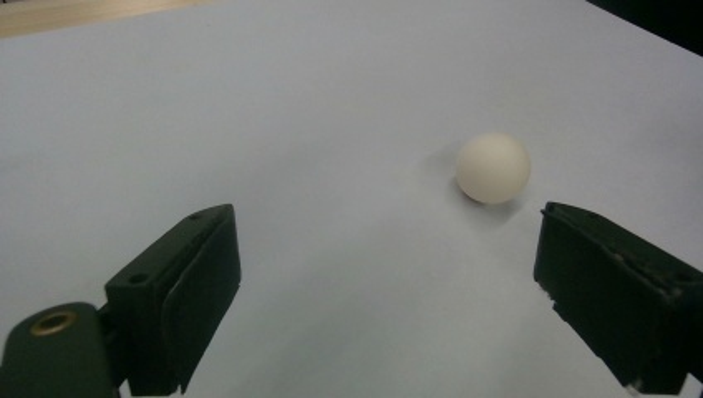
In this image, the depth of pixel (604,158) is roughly 0.252 metres.
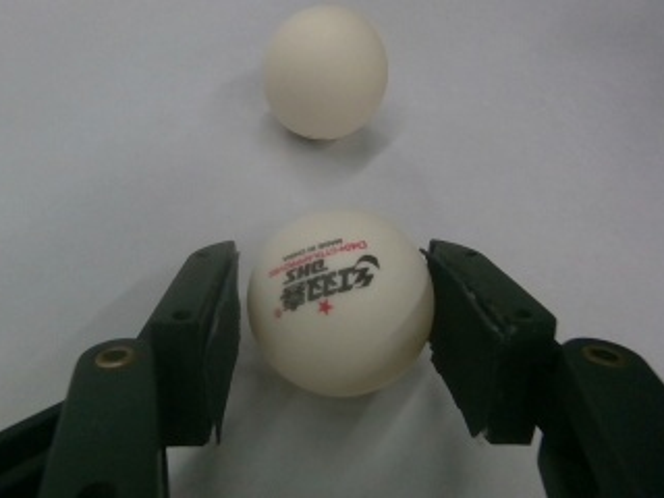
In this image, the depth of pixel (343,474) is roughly 0.099 metres.
